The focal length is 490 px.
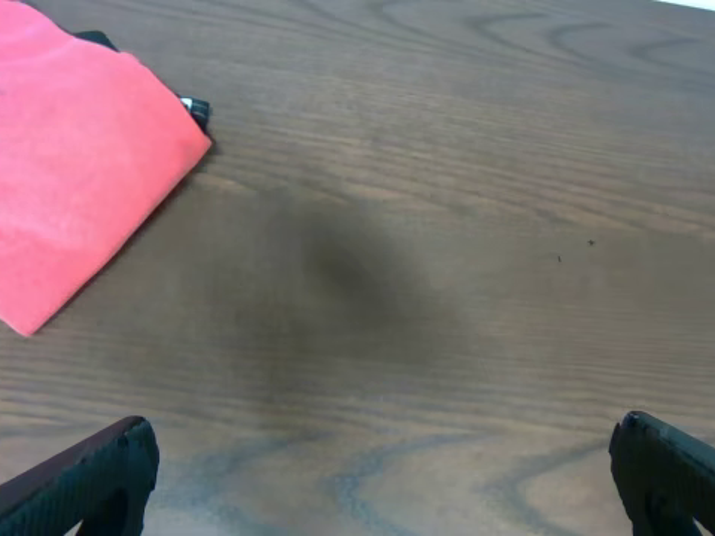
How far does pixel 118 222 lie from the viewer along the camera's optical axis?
34.2 centimetres

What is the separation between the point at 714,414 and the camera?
35.8 centimetres

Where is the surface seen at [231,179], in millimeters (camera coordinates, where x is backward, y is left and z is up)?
(-398, 101, 72)

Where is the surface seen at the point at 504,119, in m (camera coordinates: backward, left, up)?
(-0.463, -0.143, 0.144)

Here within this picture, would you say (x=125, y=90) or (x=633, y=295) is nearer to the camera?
(x=125, y=90)

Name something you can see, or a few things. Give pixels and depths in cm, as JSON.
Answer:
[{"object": "red shirt", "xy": [40, 164], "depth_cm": 32.2}]

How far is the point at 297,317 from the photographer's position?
354 millimetres

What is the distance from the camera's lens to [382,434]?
12.84 inches

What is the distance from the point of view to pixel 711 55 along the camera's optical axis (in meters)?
0.549

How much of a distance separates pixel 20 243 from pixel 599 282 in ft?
1.402

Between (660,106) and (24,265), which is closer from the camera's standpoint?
(24,265)

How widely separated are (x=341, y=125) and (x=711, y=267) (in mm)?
359

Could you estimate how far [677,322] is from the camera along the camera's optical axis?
389mm

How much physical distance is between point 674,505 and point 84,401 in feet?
1.087

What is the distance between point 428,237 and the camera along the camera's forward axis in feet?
1.300

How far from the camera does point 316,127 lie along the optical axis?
1.416ft

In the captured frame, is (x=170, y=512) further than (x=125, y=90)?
No

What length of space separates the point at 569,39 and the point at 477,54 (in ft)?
0.399
